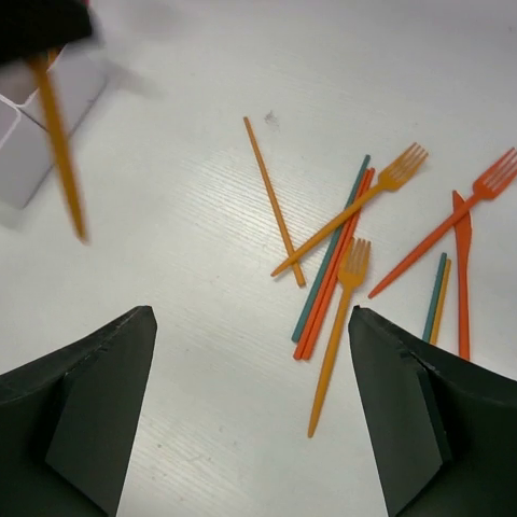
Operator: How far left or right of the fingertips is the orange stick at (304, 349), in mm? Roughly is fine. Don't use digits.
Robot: Right forty-seven millimetres
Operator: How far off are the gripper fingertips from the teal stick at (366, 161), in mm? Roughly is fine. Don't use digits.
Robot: Two hundred ninety-five millimetres
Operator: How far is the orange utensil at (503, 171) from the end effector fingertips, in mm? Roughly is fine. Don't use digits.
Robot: Three hundred twenty-eight millimetres
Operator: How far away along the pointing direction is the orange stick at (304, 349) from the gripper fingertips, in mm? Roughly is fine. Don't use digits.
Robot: One hundred one millimetres
